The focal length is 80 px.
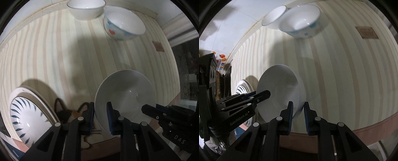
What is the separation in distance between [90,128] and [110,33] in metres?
0.211

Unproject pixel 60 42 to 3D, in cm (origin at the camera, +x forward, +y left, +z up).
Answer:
(16.3, 10.8, 11.4)

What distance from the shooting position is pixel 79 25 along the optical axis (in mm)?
171

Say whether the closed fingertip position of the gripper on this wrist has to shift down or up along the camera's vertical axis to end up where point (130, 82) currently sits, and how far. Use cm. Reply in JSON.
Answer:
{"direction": "up", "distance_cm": 4.0}

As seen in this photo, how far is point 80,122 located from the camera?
69mm

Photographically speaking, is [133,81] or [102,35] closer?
[133,81]

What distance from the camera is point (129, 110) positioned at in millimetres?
147

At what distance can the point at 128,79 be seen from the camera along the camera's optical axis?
0.464ft

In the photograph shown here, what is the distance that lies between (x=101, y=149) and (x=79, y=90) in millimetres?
201

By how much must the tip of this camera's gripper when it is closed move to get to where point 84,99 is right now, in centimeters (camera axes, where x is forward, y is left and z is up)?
(4.5, 3.5, 0.0)

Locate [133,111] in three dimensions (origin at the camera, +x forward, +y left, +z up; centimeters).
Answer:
(14.4, -6.9, -5.6)

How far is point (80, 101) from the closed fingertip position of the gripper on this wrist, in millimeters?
63

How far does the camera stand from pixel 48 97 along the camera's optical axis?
15.9 cm

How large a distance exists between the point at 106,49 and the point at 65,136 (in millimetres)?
200

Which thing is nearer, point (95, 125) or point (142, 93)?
point (142, 93)

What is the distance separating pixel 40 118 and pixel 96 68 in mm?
197

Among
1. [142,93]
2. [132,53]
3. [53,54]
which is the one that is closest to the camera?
[142,93]

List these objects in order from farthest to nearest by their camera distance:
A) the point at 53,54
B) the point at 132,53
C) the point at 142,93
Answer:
the point at 132,53 → the point at 53,54 → the point at 142,93

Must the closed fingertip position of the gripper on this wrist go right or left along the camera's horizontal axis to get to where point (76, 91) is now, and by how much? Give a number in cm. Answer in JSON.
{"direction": "left", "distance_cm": 5.5}

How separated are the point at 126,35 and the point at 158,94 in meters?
0.225

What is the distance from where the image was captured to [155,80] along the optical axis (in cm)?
21.4

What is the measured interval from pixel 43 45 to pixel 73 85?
15.3cm

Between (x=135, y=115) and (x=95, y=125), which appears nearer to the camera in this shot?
(x=135, y=115)

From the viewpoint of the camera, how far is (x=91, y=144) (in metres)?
0.175

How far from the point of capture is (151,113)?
103 mm

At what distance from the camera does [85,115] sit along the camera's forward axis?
0.277ft

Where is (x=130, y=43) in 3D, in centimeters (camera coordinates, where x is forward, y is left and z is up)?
(19.9, -9.5, 13.0)
